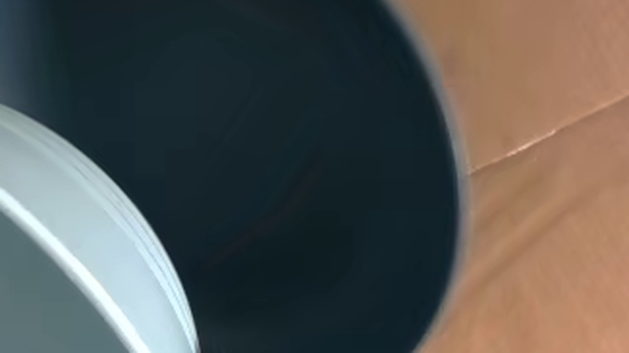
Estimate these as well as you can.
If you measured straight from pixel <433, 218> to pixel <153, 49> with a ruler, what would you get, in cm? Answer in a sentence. In the real scene, pixel <433, 218> and pixel <153, 49> are separated by 11.5 centimetres, point to point.
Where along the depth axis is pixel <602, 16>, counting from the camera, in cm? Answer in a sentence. In this image, the depth of pixel <602, 16> is roughly 47.3 centimetres.
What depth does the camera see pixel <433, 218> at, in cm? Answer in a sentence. Seen from the camera, pixel <433, 218> lies at a depth of 20.5 centimetres.
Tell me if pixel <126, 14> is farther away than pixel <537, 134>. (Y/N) N
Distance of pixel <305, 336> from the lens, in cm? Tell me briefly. The photo places pixel <305, 336> at a depth of 23.2 centimetres.
